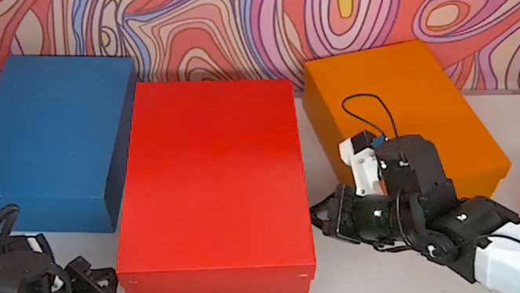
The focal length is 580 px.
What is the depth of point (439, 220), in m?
0.611
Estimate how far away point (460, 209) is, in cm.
61.4
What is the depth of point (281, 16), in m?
1.128
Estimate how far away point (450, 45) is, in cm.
117.2
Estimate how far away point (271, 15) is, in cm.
112.8
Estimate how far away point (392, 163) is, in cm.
64.0
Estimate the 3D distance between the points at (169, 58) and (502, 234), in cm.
79.8
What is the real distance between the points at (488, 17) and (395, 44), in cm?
18.2
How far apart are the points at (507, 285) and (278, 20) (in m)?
0.722
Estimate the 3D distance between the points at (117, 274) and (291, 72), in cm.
66.2
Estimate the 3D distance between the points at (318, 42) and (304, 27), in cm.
4.7
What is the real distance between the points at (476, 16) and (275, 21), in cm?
39.3
